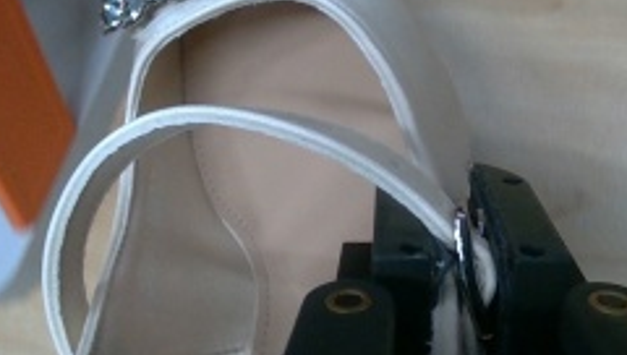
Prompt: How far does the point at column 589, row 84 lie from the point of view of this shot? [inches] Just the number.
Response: 6

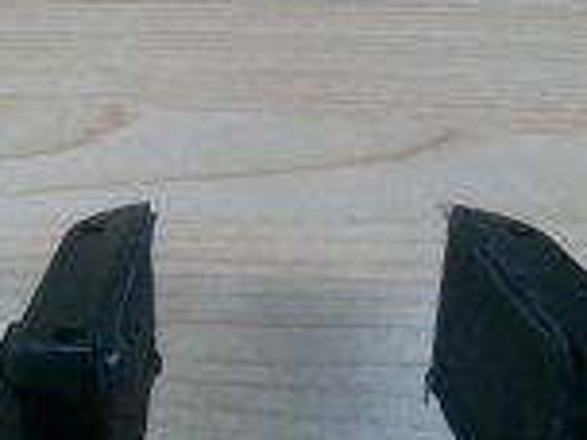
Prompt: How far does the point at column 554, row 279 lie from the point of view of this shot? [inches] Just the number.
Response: 3

